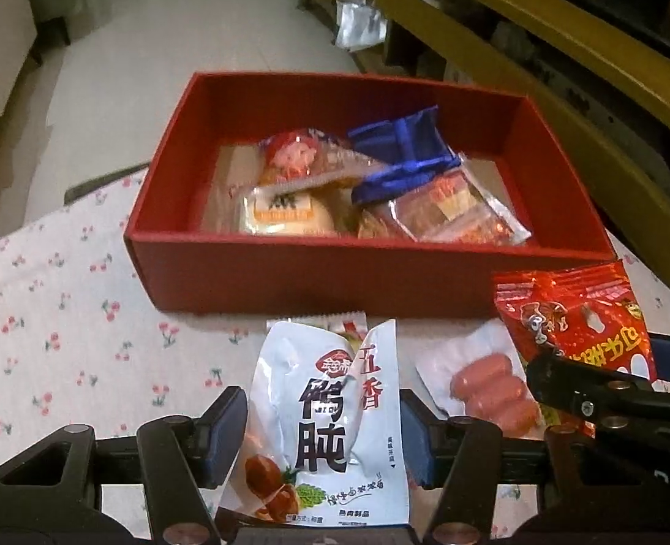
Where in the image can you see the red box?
(301, 272)

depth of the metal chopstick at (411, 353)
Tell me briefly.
I can't tell, because I don't see any metal chopstick.

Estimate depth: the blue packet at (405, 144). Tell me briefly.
It's 13.0 in away.

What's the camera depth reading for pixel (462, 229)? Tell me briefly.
11.0 in.

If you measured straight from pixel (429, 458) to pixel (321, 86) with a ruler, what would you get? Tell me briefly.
I'd say 12.4 in.

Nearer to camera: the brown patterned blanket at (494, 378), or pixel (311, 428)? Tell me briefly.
I don't see a brown patterned blanket.

